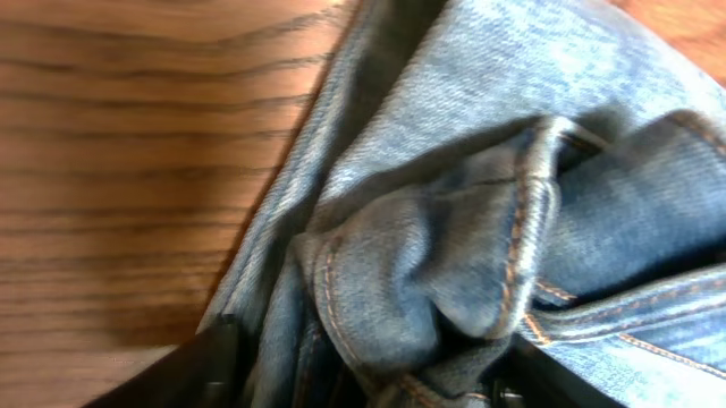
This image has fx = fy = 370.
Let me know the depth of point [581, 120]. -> 3.5 inches
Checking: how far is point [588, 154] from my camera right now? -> 3.4 inches
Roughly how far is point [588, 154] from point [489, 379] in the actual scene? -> 2.2 inches
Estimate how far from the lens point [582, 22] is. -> 3.3 inches
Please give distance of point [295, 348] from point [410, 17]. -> 3.1 inches
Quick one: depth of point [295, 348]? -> 3.2 inches
